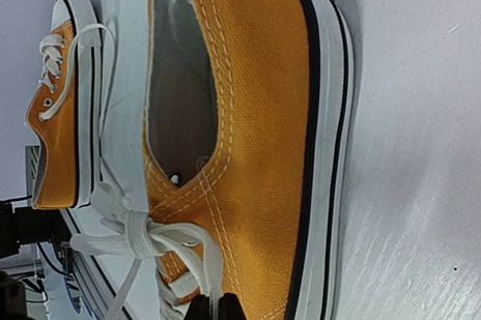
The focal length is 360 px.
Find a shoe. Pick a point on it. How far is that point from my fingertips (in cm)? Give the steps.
Where the fingertips would meet: at (224, 304), depth ≈ 9.4 cm
Shoe: at (250, 81), depth ≈ 10.7 cm
Ahead = object depth - fingertip depth = 10.7 - 9.4 = 1.3 cm
Right of the fingertips ≈ 0.8 cm
Down from the fingertips ≈ -6.5 cm
Straight-line distance = √(ahead² + right² + down²) = √(1.3² + 0.8² + (-6.5)²) = 6.7 cm
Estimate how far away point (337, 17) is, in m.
0.12
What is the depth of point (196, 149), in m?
0.15
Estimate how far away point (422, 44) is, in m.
0.11
